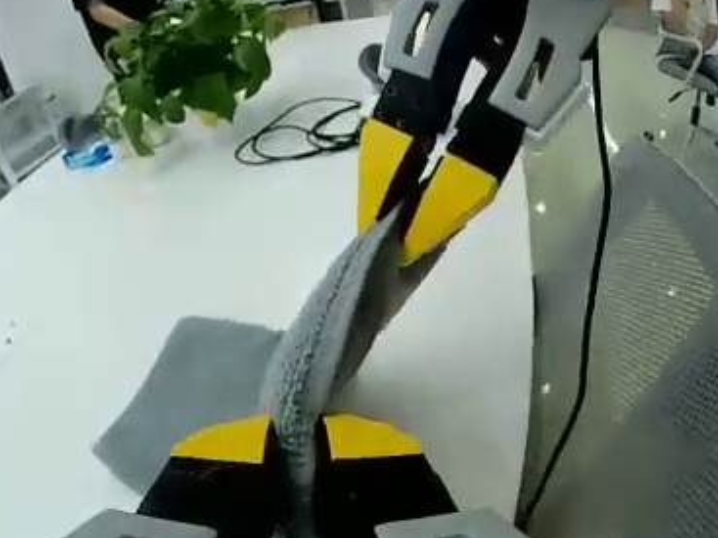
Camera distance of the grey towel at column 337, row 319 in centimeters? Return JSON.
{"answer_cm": 12.5}
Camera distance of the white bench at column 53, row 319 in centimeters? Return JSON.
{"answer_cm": 43.1}
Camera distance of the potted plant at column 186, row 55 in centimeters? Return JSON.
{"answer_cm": 58.1}
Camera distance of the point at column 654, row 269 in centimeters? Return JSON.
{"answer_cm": 25.3}
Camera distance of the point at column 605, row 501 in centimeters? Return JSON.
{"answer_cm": 21.9}
